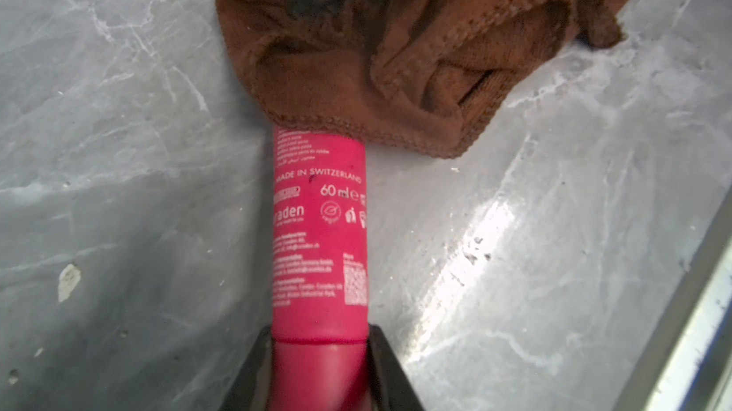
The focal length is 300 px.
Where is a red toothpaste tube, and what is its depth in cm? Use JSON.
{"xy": [320, 299], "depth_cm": 8.5}
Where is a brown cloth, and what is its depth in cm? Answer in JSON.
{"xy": [403, 71], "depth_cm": 10.7}
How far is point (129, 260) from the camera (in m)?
0.123
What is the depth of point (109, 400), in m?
0.112
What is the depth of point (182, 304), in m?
0.119
